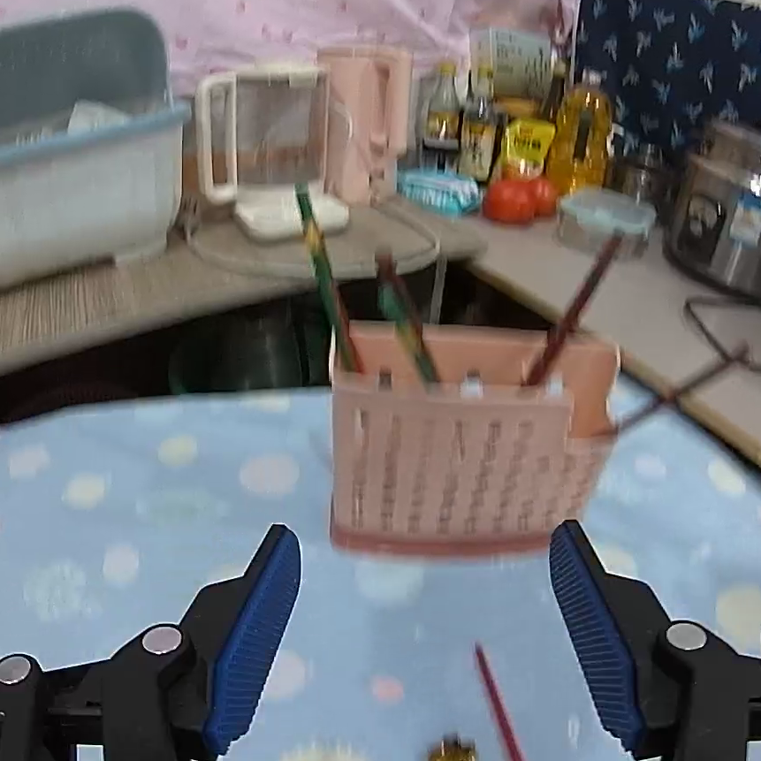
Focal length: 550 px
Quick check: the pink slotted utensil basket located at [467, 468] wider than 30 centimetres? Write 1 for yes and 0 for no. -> 0
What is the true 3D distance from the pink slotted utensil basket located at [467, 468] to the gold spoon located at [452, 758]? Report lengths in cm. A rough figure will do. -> Estimated: 17 centimetres.
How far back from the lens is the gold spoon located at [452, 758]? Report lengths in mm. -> Its depth is about 245 millimetres.
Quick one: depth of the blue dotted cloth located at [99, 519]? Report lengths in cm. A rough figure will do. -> Roughly 35 centimetres.
